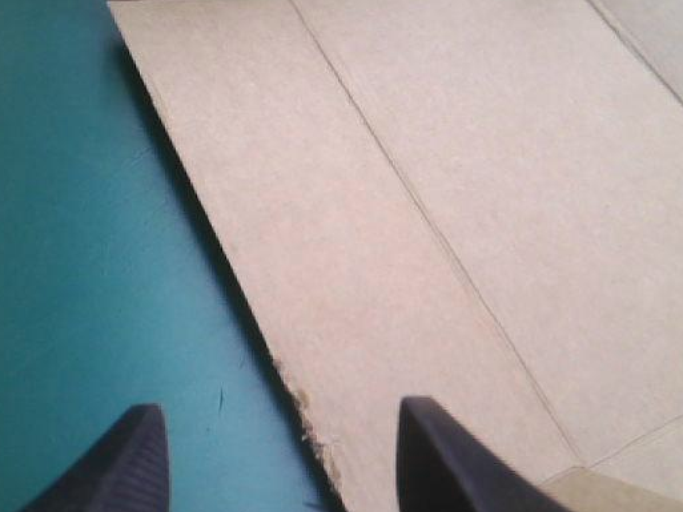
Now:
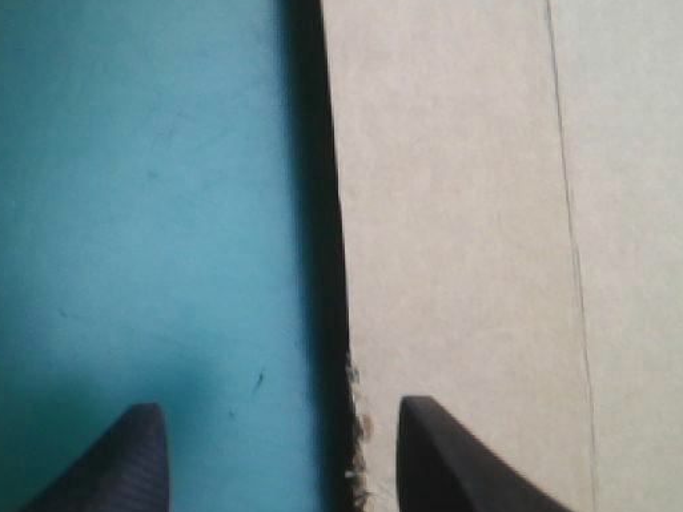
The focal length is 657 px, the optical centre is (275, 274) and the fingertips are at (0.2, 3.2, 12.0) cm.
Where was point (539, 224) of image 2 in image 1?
[397, 226]
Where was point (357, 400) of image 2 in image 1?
[288, 382]
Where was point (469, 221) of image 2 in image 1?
[333, 239]
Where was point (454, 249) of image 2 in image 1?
[328, 260]
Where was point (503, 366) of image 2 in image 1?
[405, 328]
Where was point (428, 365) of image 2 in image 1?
[337, 343]
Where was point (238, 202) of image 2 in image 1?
[165, 287]
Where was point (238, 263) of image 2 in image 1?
[179, 326]
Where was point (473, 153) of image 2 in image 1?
[320, 197]
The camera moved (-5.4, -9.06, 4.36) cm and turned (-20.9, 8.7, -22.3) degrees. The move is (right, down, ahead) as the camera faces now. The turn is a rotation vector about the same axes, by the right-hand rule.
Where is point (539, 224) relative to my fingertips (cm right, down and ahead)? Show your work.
Same point in image 1: (397, 226)
Lens distortion: small
Corrected for the turn = (397, 226) rotated by (20.9, -8.7, 22.3) degrees = (362, 12)
Disparity in y = 12 - 224 = -212 px
Pixels from centre = 12 - 274 = -262 px
Depth = (focal length × move down - pixels from centre × move ahead) / disparity = (657 × (-9.06) - (-262) × 4.36) / (-212) = (-5952.42 - (-1142.32)) / (-212) = -4810.1 / (-212) = 22.7 cm
Right of the camera = (x - centre x) × depth / focal length = (539 - 275) × 22.7 / 657 = 9.1 cm
Down from the camera = (y - centre y) × depth / focal length = (224 - 274) × 22.7 / 657 = -1.7 cm
Offset = (right, down, depth) - fingertips = (9.1, -1.7, 22.7) - (0.2, 3.2, 12.0) = (8.9, -4.9, 10.7) cm
Would the fingertips close on that exact spot? no
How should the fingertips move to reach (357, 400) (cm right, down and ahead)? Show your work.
Same point in image 1: (288, 382)
Lens distortion: small
Corrected for the turn = (288, 382) rotated by (20.9, -8.7, 22.3) degrees = (193, 122)
Disparity in y = 122 - 400 = -278 px
Pixels from centre = 122 - 274 = -152 px
Depth = (focal length × move down - pixels from centre × move ahead) / disparity = (657 × (-9.06) - (-152) × 4.36) / (-278) = (-5952.42 - (-662.72)) / (-278) = -5289.7 / (-278) = 19.0 cm
Right of the camera = (x - centre x) × depth / focal length = (357 - 275) × 19.0 / 657 = 2.4 cm
Down from the camera = (y - centre y) × depth / focal length = (400 - 274) × 19.0 / 657 = 3.6 cm
Offset = (right, down, depth) - fingertips = (2.4, 3.6, 19.0) - (0.2, 3.2, 12.0) = (2.2, 0.4, 7.0) cm
Would the fingertips close on that exact spot? no
